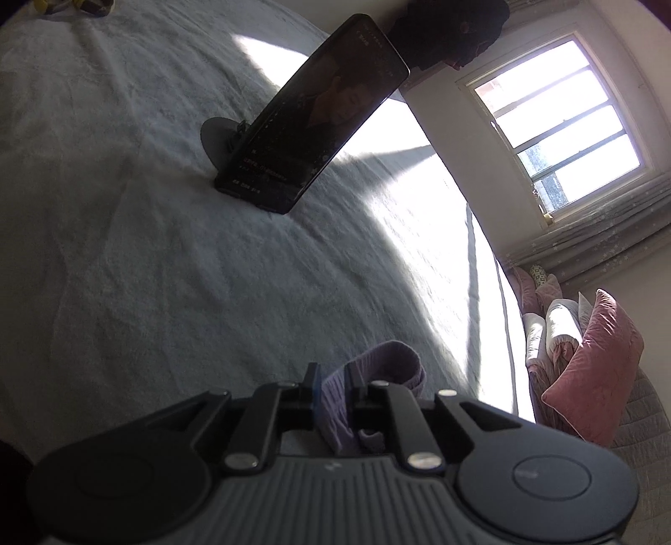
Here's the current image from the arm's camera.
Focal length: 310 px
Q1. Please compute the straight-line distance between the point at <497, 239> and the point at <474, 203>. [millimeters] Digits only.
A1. 365

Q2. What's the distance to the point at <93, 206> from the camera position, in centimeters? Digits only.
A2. 11.5

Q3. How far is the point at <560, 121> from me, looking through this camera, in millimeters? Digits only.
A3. 1838

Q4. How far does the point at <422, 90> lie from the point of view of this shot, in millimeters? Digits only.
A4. 2122

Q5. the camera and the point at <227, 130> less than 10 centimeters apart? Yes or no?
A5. no

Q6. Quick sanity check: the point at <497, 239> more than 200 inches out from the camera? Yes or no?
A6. no

